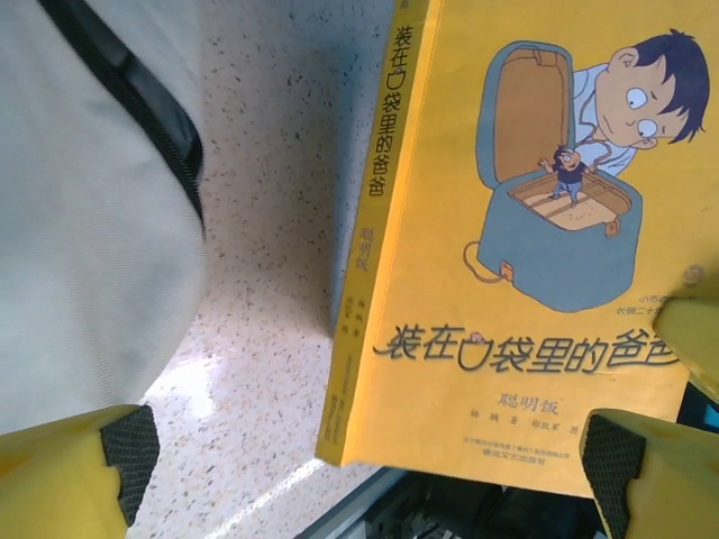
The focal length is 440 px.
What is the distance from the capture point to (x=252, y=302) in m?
0.267

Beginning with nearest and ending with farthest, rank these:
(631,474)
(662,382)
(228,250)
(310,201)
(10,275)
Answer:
(631,474) < (10,275) < (662,382) < (228,250) < (310,201)

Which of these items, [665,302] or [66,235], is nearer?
[66,235]

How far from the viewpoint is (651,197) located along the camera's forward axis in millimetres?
167

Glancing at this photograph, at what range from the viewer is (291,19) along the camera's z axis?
0.255 m

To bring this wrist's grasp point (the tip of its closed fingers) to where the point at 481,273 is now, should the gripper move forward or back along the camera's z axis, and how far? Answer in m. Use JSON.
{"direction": "forward", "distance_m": 0.082}

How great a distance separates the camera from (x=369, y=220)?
0.173m

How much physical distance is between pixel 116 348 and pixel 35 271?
0.037 meters

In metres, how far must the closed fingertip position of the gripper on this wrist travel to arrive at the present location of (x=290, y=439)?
0.237

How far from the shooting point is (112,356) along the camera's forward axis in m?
0.151

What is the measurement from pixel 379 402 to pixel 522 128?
124 mm

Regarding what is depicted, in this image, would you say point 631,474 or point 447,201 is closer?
point 631,474

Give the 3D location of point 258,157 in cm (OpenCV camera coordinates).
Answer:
(-5.9, -6.5, 25.4)

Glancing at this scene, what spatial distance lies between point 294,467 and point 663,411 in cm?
23.7

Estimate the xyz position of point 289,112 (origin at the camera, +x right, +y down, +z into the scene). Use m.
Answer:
(-0.042, -0.095, 0.264)

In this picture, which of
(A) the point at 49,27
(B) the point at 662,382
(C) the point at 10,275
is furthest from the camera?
(B) the point at 662,382

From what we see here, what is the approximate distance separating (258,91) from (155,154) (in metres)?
0.091

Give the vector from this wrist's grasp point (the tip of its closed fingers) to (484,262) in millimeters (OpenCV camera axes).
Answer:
(49, -37, 81)

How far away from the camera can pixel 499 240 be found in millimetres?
173

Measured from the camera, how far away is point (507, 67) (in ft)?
0.539

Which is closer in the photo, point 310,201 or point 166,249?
point 166,249

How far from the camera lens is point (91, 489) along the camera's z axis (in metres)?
0.074

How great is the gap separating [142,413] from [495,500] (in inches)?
15.95

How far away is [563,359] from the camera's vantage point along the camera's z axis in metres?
0.179

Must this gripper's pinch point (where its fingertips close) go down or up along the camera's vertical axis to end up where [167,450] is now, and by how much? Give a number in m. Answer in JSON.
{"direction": "down", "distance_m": 0.067}

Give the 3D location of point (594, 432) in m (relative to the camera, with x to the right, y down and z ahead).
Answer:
(0.048, 0.033, 0.088)

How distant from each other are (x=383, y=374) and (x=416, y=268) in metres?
0.046
